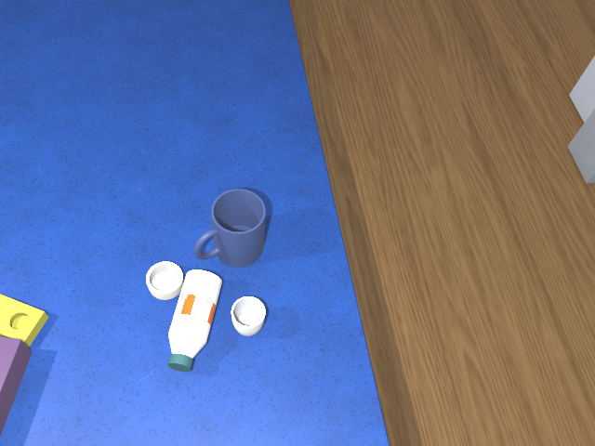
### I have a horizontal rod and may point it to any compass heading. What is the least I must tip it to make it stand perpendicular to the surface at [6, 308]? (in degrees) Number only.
90

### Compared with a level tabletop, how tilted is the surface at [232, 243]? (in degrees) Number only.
90

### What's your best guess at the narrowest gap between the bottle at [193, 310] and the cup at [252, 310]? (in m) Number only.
0.024

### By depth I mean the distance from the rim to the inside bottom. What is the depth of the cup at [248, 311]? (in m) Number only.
0.040

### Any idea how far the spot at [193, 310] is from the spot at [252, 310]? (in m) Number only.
0.089

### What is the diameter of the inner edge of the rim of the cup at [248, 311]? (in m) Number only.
0.040

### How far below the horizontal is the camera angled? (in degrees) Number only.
57

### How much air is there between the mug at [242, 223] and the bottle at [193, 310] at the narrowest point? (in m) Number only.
0.022

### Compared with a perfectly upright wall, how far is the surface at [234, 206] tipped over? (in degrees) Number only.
0

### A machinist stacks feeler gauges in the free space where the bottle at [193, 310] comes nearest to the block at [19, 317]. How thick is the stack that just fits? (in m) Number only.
0.170

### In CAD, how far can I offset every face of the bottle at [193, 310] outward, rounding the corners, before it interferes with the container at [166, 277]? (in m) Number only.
0.005

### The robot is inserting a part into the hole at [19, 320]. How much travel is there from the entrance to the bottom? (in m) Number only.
0.010

